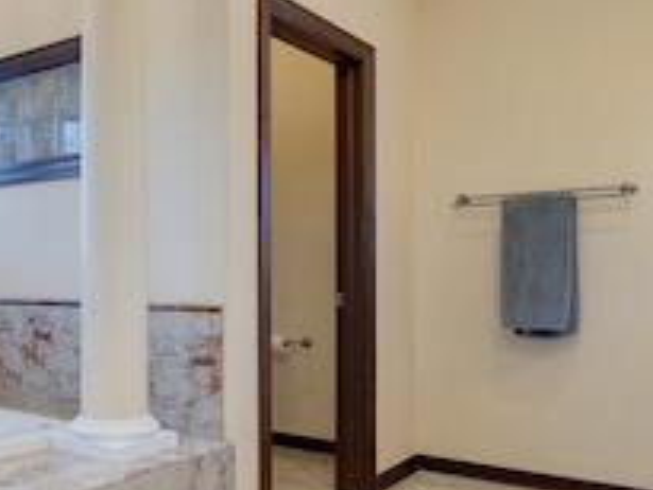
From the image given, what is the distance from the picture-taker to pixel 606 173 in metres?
3.44

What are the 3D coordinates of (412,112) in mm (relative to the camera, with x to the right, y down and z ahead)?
(336, -631, 3755)

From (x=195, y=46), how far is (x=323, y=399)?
2.26 metres

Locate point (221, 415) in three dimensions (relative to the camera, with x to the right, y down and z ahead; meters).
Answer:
(-0.36, 0.54, 2.31)

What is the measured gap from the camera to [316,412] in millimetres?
4047

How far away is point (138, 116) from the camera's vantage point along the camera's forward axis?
7.04 feet

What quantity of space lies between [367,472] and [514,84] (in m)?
1.82

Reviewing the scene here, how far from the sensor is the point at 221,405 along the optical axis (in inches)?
91.0

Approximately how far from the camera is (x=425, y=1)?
3790 millimetres

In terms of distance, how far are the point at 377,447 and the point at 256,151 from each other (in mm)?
1491

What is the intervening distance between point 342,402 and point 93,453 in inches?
58.6

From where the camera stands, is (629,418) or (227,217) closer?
(227,217)

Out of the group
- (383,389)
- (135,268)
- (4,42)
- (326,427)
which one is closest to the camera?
(135,268)

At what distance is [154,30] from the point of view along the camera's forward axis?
243 cm

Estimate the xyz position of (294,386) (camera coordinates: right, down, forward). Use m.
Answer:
(-0.23, 0.78, 4.13)

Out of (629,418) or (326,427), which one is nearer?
(629,418)

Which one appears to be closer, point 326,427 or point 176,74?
point 176,74

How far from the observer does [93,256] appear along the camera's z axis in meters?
2.10

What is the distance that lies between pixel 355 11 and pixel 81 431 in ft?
6.72

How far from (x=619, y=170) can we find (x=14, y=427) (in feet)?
8.53

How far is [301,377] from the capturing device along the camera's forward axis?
4.11 m

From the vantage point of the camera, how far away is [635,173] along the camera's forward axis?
339 centimetres

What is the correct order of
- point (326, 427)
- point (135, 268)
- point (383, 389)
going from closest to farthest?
1. point (135, 268)
2. point (383, 389)
3. point (326, 427)
